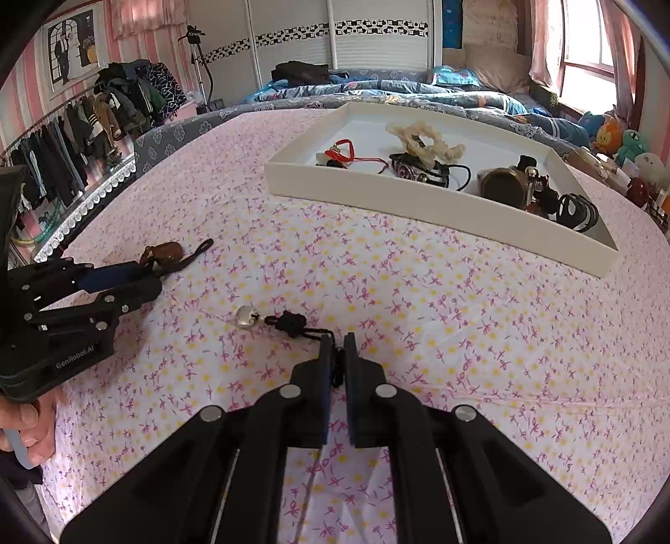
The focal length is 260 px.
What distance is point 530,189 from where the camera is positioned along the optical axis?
17.0 cm

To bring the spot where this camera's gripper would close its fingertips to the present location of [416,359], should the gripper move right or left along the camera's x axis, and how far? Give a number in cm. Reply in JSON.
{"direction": "right", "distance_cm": 4.0}

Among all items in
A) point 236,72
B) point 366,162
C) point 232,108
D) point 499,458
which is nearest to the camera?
point 499,458

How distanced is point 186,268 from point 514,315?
23.5cm

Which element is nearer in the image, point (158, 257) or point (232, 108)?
point (158, 257)

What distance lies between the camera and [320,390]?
0.081 m

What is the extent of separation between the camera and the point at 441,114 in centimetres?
30.7

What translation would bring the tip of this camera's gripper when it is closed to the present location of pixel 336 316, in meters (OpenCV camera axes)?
(-0.001, -0.013, 0.015)

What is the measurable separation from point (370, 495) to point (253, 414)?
7.0cm

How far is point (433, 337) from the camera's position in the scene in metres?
0.131

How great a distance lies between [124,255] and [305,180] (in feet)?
0.649

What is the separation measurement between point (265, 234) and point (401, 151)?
198 millimetres

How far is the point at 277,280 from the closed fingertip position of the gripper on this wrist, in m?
0.062

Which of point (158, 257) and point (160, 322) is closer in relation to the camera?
point (160, 322)

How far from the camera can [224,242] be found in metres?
0.192

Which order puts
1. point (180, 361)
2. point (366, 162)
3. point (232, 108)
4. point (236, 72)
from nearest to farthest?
1. point (180, 361)
2. point (366, 162)
3. point (232, 108)
4. point (236, 72)

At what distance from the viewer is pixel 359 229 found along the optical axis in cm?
19.0

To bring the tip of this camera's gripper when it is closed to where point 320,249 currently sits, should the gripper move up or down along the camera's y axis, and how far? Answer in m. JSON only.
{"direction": "up", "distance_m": 0.055}

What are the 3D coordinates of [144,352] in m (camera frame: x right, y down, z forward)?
(-0.127, 0.051, 0.130)

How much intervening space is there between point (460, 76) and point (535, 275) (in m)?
2.284

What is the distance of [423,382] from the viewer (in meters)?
0.116

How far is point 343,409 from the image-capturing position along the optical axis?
0.111 m

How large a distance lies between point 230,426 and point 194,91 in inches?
141.59

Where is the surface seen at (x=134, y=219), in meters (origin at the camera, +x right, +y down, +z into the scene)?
(-0.247, -0.069, 0.239)

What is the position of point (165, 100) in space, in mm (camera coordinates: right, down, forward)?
(-1723, -1763, 1711)

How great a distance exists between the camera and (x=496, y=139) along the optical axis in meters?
0.293
